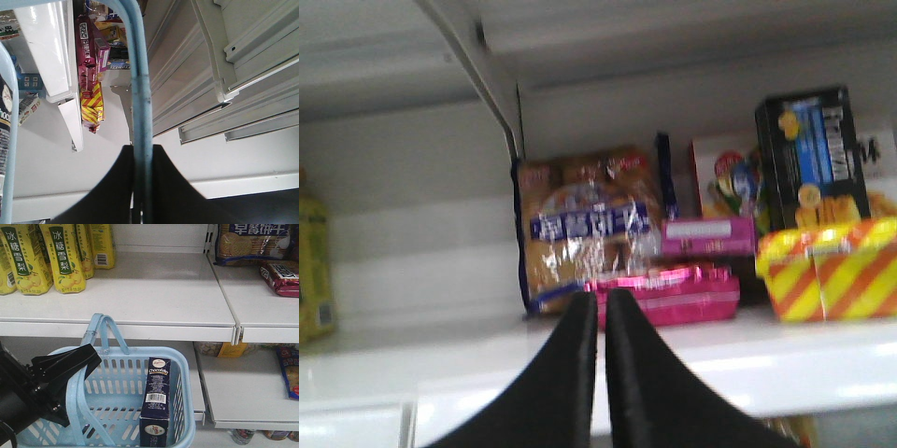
Q1. tool tip to the biscuit bag at <585, 229>, distance please
A1. 41.2 centimeters

